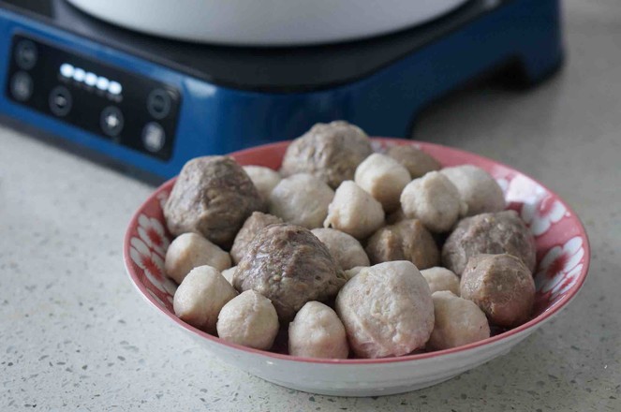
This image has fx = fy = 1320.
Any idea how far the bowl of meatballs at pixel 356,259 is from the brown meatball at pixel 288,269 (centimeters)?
4.5cm.
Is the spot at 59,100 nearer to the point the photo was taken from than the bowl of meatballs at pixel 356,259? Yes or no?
No.
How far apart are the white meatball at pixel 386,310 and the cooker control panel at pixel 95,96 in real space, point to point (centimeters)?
27.5cm.
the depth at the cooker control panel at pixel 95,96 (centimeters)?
75.3cm.
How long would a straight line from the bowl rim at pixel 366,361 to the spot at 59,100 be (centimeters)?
32.1cm.
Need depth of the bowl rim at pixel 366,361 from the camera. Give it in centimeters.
52.7cm.
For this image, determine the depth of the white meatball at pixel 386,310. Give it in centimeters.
55.1cm.
